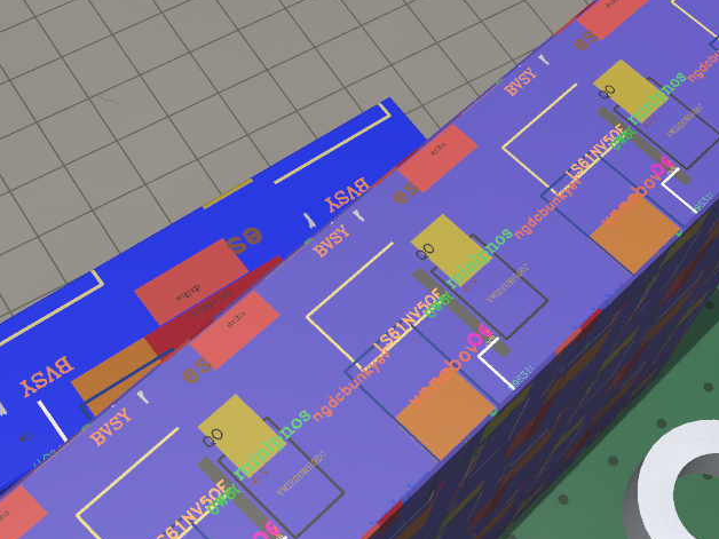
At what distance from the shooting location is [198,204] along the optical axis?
0.511 meters

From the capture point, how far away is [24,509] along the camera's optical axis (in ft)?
0.831

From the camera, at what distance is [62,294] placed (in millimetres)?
450

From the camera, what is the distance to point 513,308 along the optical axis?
28.0 centimetres

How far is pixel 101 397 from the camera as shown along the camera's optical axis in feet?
1.428

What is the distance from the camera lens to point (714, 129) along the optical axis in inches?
11.95

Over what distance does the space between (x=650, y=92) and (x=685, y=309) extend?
0.375 ft

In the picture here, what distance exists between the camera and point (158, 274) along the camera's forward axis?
17.94 inches

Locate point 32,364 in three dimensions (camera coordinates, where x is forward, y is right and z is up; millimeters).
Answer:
(438, -98, -29)

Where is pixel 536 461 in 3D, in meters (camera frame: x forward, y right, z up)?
(0.386, 0.047, -0.051)

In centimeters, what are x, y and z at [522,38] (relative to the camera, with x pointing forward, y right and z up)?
(55.7, 6.3, 8.9)

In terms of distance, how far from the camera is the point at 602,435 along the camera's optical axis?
18.95 inches

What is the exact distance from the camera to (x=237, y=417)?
265 millimetres

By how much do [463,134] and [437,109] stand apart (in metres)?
0.243
